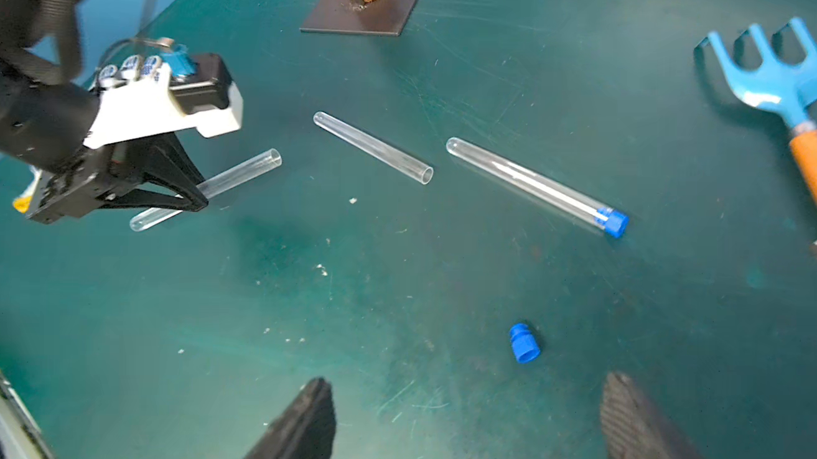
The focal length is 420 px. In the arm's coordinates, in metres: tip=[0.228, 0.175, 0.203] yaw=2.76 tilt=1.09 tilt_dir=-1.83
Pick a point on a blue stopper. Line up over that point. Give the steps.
Blue stopper: pixel (526, 350)
Going straight down, the gripper lands at: (533, 456)
Gap right in the picture ≈ 0.001 m
Gap up in the picture ≈ 0.054 m
Picture right, in the arm's axes = (cos(yaw), sin(yaw)) = (cos(2.76), sin(2.76)) = (-0.928, 0.372)
Picture up, in the arm's axes = (-sin(yaw), cos(yaw)) = (-0.372, -0.928)
Move = gap right · picture right + gap up · picture up = 0.001 · (-0.928, 0.372) + 0.054 · (-0.372, -0.928) = (-0.021, -0.050) m
Goal = tip + move = (0.228, 0.175) + (-0.021, -0.050) = (0.207, 0.125) m
Distance to move = √((-0.021)² + (-0.050)²) = 0.054 m
Lined up to begin with (within 0.02 m)? 0.054 ≥ 0.02, so no
